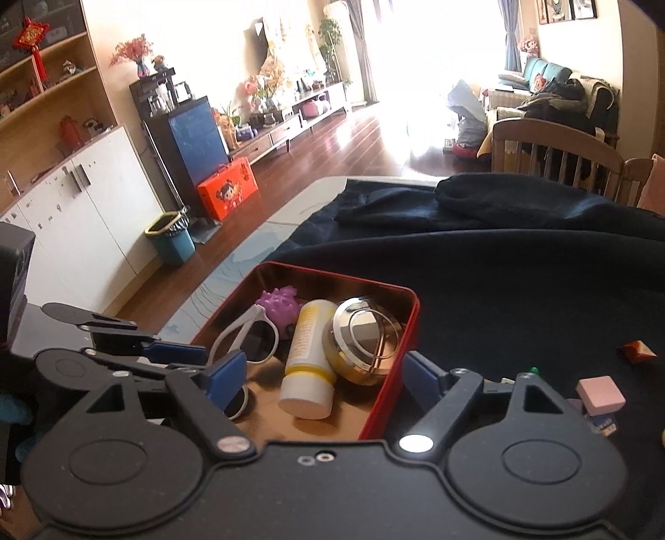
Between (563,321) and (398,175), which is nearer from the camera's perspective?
(563,321)

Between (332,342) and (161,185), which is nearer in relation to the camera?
(332,342)

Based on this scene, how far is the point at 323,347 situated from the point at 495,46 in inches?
187.44

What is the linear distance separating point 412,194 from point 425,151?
2395 mm

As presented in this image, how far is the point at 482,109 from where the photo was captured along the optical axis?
1.88m

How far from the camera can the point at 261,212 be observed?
7.058 feet

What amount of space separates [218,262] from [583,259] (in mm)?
1779

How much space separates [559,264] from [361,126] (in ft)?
11.62

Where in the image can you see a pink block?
(600, 393)

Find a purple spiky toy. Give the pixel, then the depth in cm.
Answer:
(280, 300), 30.3 cm

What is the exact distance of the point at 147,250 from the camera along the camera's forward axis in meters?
1.78

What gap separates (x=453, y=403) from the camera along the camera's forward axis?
73mm

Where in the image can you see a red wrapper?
[640, 351]

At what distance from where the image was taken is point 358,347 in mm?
242

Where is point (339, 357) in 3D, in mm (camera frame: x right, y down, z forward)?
(9, 57, 242)

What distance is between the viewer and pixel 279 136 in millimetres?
2773

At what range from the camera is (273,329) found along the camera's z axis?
0.28 m

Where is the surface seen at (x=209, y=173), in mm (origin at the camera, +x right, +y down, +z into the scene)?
(-873, -820, 2076)

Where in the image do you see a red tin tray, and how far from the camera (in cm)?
(385, 394), 20.6 cm

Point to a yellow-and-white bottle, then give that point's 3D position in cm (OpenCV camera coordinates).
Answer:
[309, 361], at (-1.4, 6.2, 24.5)

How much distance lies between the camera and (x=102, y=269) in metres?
1.50

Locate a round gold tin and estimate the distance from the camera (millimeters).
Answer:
(366,340), 248 millimeters

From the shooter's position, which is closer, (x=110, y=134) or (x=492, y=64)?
(x=110, y=134)
